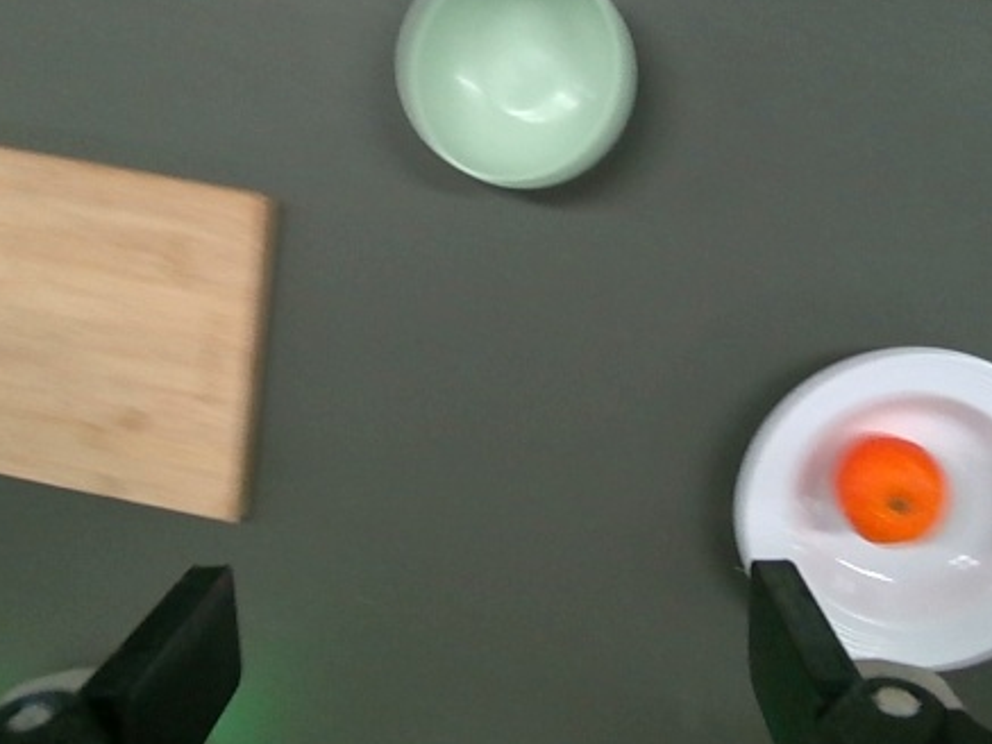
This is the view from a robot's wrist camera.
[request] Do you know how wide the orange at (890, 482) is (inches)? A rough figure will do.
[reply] 3 inches
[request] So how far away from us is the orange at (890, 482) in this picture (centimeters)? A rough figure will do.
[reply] 54 centimeters
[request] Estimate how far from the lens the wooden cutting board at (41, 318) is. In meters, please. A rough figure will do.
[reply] 0.63 meters
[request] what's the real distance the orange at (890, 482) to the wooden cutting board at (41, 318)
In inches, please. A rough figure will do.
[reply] 23 inches
